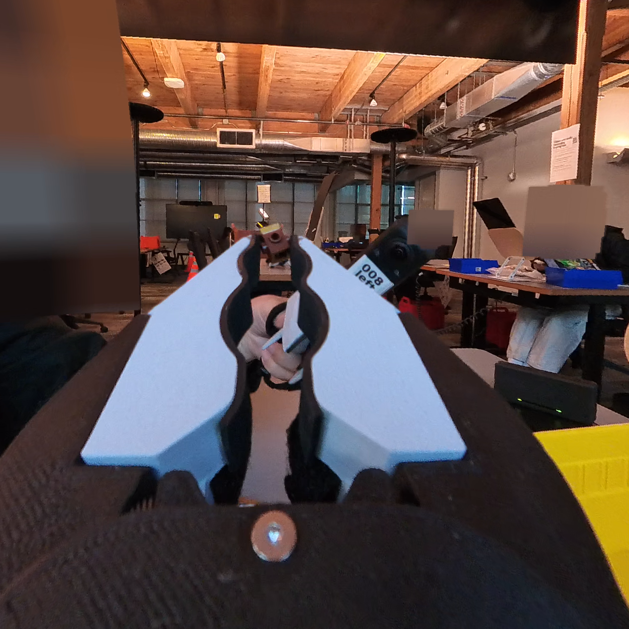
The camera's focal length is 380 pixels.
Please estimate how far the point at (606,473) lies from the point at (378,22). (in inches)
Answer: 126.9 in
Measure the point at (366,36) to the point at (510,426), straight line. (in inches)
Answer: 130.5 in
Distance of the point at (366,36) from the lens? (in inches)
Answer: 103.5 in
From where this photo was taken, how far away is the point at (378,22)? (in inches)
Answer: 103.0 in
